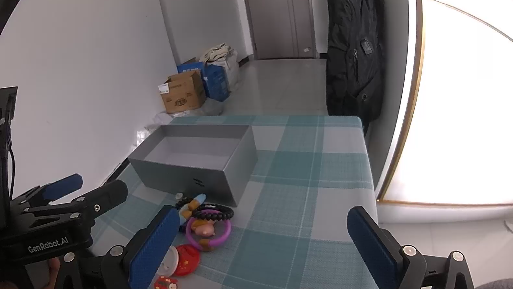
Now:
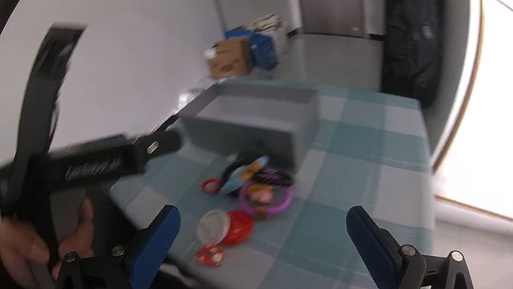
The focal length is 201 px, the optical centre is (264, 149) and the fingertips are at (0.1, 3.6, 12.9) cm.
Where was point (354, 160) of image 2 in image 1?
[291, 186]
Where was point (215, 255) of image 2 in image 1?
[170, 285]
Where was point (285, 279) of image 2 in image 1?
out of view
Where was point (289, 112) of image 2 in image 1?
[225, 149]
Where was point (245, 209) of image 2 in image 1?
[191, 242]
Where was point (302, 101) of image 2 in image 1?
[237, 137]
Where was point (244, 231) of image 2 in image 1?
[192, 263]
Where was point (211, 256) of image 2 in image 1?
[167, 286]
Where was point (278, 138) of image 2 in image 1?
[215, 175]
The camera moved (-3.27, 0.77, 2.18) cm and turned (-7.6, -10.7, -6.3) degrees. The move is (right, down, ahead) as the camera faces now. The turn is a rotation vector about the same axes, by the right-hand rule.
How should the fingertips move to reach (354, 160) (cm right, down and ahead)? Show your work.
Match in image 1: (291, 186)
Lens distortion: too large to triangulate
Depth: about 23.2 cm
Right of the camera: about 11.1 cm
Down from the camera: about 1.4 cm
Offset = (right, down, depth) - fingertips = (11.1, 1.4, 23.2) - (0.1, 3.6, 12.9) = (11.0, -2.2, 10.3) cm
Between the fingers? no
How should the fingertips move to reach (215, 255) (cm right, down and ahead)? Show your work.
Match in image 1: (170, 285)
Lens distortion: too large to triangulate
Depth: about 16.7 cm
Right of the camera: about -4.7 cm
Down from the camera: about 10.0 cm
Offset = (right, down, depth) - fingertips = (-4.7, 10.0, 16.7) - (0.1, 3.6, 12.9) = (-4.8, 6.4, 3.8) cm
Between the fingers? no
